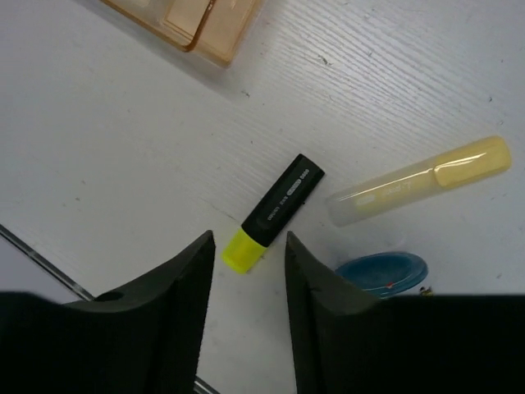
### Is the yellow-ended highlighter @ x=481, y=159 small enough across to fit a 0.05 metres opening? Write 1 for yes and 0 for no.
1

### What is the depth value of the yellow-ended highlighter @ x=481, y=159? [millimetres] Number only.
202

